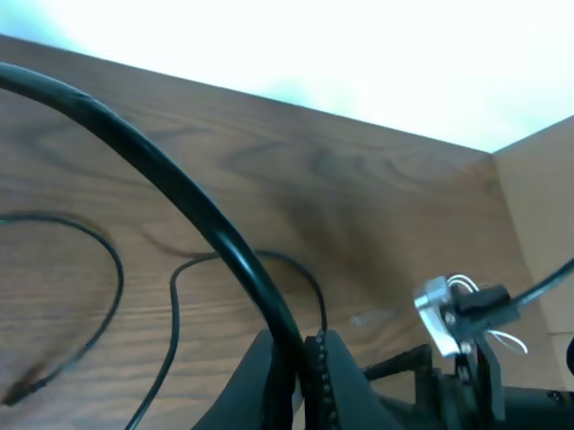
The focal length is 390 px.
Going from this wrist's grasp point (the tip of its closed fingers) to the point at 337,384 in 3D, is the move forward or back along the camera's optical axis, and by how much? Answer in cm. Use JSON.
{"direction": "back", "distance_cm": 2.8}

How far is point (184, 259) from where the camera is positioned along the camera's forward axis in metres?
0.393

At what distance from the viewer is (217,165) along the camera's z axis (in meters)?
0.450

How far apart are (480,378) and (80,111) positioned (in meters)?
0.261

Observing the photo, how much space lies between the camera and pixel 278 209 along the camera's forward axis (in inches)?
18.92

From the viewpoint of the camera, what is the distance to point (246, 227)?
17.60 inches

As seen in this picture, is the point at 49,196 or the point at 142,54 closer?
the point at 49,196

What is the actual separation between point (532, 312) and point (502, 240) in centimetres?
15.3

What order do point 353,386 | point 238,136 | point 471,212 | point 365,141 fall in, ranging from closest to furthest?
1. point 353,386
2. point 238,136
3. point 365,141
4. point 471,212

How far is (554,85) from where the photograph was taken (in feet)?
2.076

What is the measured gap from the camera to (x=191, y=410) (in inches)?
13.86

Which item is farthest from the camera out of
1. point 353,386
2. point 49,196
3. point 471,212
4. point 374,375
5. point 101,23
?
point 471,212

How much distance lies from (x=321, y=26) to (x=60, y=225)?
0.326 metres

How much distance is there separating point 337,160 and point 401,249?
0.168 meters

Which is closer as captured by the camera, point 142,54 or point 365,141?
point 142,54

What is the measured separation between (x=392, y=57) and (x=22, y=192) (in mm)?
434

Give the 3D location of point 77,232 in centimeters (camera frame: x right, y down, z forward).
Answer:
(-18.4, 1.5, 34.5)

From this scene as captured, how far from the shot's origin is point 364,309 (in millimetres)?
508

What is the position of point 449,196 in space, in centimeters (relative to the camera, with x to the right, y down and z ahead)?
(30.7, -3.5, 72.4)

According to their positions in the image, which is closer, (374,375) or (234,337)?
(374,375)

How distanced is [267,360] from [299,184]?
1.461 feet

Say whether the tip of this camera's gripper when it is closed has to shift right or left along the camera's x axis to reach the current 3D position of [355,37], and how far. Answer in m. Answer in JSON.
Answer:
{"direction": "right", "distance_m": 0.078}

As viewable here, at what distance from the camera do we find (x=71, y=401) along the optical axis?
304 millimetres

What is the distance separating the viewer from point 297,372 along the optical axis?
0.084 m

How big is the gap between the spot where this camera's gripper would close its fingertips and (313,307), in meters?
0.378

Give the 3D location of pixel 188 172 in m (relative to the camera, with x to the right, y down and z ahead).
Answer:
(-0.107, -0.046, 0.426)

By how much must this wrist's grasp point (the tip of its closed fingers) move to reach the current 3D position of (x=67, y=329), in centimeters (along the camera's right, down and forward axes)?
(-18.0, 5.9, 22.3)
